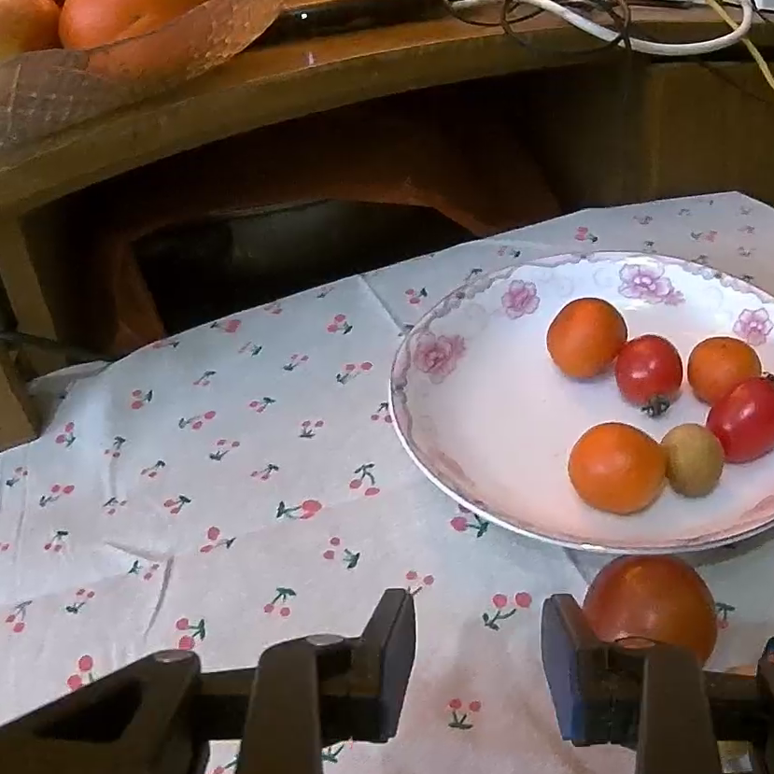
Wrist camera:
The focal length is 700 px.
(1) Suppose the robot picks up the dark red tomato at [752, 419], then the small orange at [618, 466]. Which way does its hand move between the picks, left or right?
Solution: Left
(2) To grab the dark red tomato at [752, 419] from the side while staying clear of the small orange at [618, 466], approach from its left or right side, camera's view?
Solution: Right
